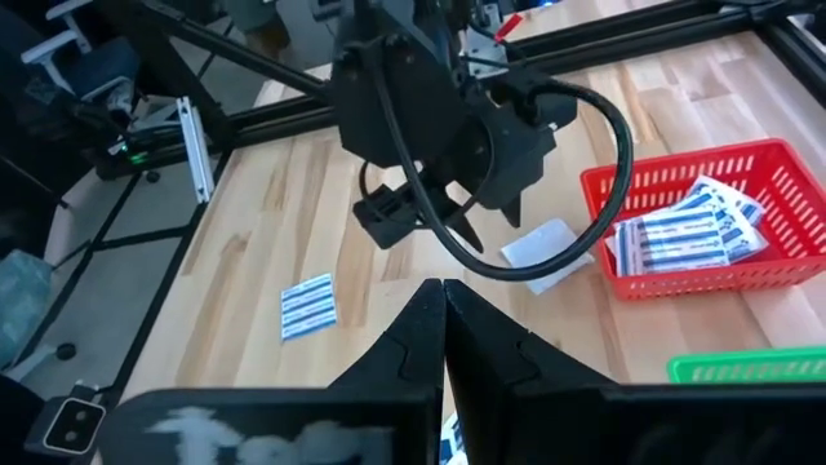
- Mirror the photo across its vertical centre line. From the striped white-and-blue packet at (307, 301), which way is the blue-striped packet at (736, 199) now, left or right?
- Left.
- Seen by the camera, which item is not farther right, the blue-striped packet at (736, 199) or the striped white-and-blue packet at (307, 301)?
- The striped white-and-blue packet.
